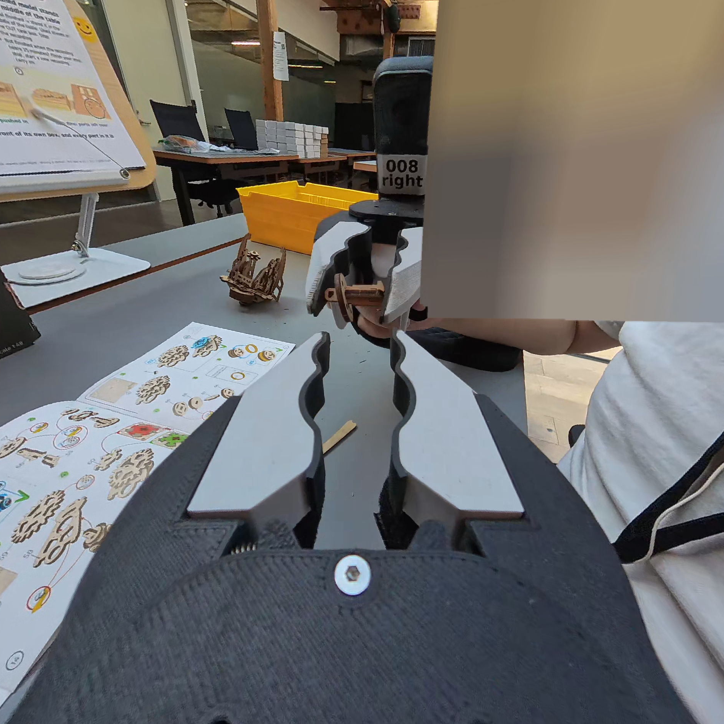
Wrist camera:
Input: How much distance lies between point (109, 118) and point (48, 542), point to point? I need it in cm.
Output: About 53.5 centimetres
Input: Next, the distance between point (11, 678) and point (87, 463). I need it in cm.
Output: About 10.6 centimetres
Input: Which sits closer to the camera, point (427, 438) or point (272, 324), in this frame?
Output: Point (427, 438)
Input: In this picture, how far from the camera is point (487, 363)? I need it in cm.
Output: About 35.9 centimetres
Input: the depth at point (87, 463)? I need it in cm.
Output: About 21.0 centimetres
